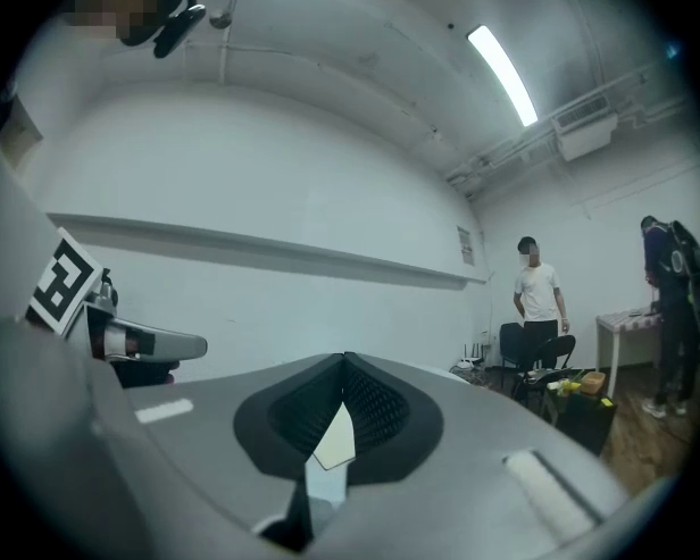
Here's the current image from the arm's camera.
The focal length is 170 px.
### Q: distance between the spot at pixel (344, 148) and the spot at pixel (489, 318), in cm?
About 316.7 cm, straight-line.

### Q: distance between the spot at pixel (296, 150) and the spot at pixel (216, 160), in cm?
About 61.9 cm, straight-line.

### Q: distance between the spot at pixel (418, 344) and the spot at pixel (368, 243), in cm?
About 112.4 cm, straight-line.

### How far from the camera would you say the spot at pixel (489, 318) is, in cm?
I'd say 235.7 cm.

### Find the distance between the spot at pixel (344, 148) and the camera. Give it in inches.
I'd estimate 55.4 in.

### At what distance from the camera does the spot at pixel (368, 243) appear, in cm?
Approximately 135.1 cm.

